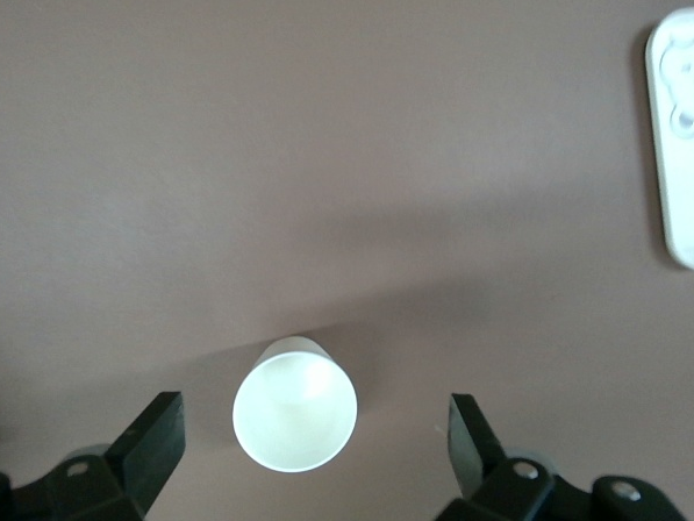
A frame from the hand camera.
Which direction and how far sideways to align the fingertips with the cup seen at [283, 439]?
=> 3.1 centimetres to the left
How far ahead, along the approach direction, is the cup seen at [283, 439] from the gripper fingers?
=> approximately 13.3 centimetres
